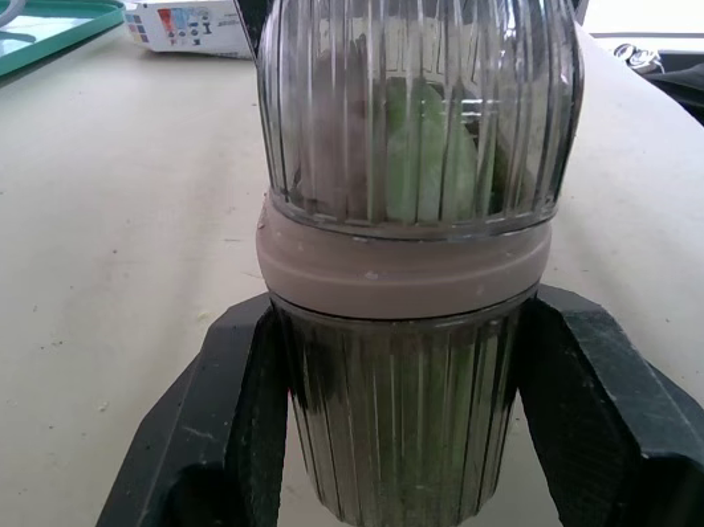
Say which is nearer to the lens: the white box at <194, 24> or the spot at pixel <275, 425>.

The spot at pixel <275, 425> is closer.

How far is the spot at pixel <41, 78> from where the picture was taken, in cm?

Looks like 36.1 centimeters.

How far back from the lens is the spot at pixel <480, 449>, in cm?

Close to 8.8 centimeters.

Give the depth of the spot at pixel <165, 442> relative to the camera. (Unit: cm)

Around 6.0 centimeters.

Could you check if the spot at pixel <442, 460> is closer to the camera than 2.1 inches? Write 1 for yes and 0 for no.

0

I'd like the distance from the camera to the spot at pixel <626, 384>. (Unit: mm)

Somewhere near 61 millimeters.

